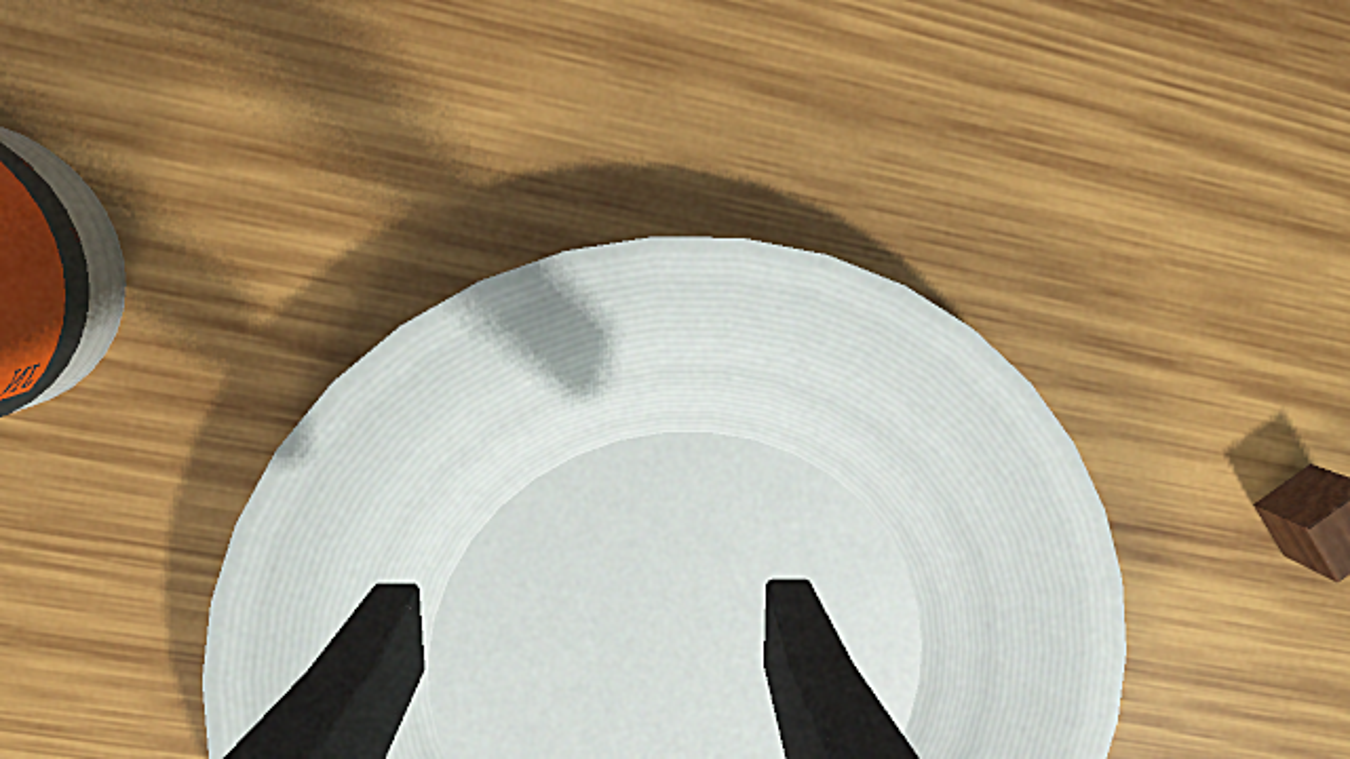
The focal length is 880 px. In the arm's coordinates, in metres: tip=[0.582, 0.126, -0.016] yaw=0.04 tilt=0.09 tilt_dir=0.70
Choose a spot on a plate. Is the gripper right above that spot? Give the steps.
Plate: at (663, 507)
Going straight down, the gripper lands at: (592, 524)
Gap right in the image ≈ 0.018 m
Gap up in the image ≈ 0.003 m
Image right, in the arm's axes = (cos(yaw), sin(yaw)) = (cos(0.04), sin(0.04)) = (0.999, 0.040)
Image up, in the arm's axes = (-sin(yaw), cos(yaw)) = (-0.040, 0.999)
Move = gap right * image right + gap up * image up = 0.018 * (0.999, 0.040) + 0.003 * (-0.040, 0.999) = (0.018, 0.004) m
Target = tip + move = (0.582, 0.126) + (0.018, 0.004) = (0.600, 0.130) m
Distance to move = sqrt(0.018^2 + 0.004^2) = 0.018 m
Lined up (within 0.02 m)? 0.018 < 0.02, so yes
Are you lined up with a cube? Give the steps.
Cube: at (1310, 519)
Going straight down, the gripper lands at: (592, 524)
Gap right in the image ≈ 0.180 m
Gap up in the image ≈ -0.001 m
Image right, in the arm's axes = (cos(yaw), sin(yaw)) = (cos(0.04), sin(0.04)) = (0.999, 0.040)
Image up, in the arm's axes = (-sin(yaw), cos(yaw)) = (-0.040, 0.999)
Move = gap right * image right + gap up * image up = 0.180 * (0.999, 0.040) + (-0.001) * (-0.040, 0.999) = (0.180, 0.006) m
Target = tip + move = (0.582, 0.126) + (0.180, 0.006) = (0.762, 0.132) m
Distance to move = sqrt(0.180^2 + 0.006^2) = 0.180 m
Lined up (within 0.02 m)? 0.180 >= 0.02, so no
